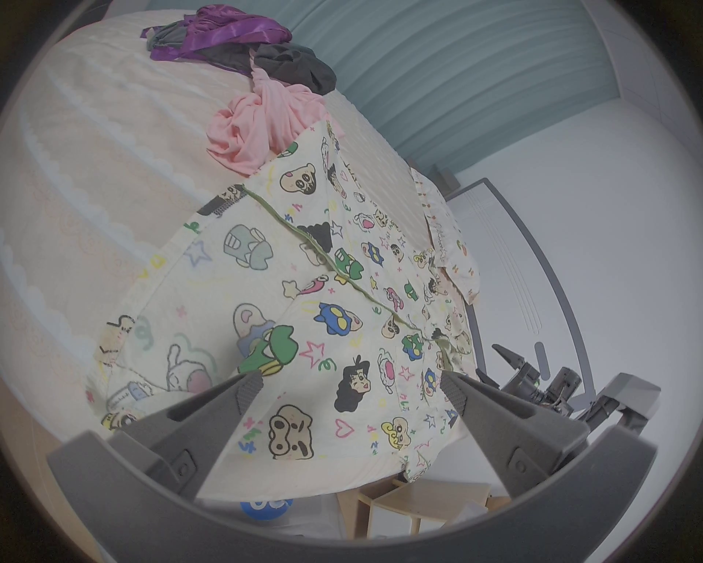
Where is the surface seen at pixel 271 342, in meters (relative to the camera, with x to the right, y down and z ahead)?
(-0.062, 0.048, 0.139)

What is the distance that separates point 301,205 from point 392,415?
276 mm

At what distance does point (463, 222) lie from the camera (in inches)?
42.47

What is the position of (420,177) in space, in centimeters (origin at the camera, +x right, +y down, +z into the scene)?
(39.4, -57.9, 94.4)

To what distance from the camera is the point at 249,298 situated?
140 millimetres

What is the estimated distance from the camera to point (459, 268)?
0.666m

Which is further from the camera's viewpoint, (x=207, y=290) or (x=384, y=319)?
(x=384, y=319)

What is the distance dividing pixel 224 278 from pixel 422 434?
0.290 m

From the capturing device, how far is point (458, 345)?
44.6cm

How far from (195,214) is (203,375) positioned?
12.4 cm

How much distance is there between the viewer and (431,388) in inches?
11.06

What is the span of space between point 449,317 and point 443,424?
0.258 metres

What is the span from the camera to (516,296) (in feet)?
2.260

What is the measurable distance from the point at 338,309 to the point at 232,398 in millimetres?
145

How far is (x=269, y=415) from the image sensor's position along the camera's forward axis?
11.5cm

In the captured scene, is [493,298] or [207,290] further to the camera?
[493,298]

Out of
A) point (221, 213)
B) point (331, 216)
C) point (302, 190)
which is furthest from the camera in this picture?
point (331, 216)

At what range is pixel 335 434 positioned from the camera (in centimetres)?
14.2

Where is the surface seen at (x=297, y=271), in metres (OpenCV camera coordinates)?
(-0.053, -0.010, 0.190)

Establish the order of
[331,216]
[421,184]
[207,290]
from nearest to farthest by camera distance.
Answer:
[207,290] → [331,216] → [421,184]

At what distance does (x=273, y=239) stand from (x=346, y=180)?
22.6cm

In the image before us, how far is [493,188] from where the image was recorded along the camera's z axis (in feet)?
3.324

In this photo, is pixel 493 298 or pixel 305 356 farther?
pixel 493 298
